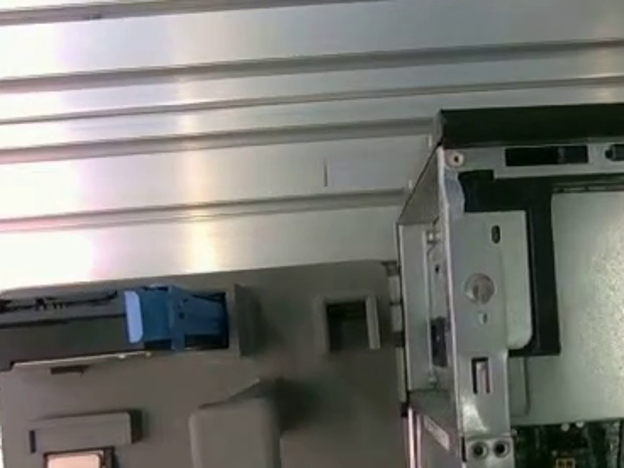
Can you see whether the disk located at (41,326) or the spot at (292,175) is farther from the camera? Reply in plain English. It's the spot at (292,175).
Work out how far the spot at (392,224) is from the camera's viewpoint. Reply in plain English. That's 0.382 meters.
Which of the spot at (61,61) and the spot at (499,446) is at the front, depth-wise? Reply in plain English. Looks like the spot at (499,446).
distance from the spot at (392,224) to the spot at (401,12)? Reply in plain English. Just about 0.124 meters.
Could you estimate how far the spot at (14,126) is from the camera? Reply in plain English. I'd estimate 0.401 meters.
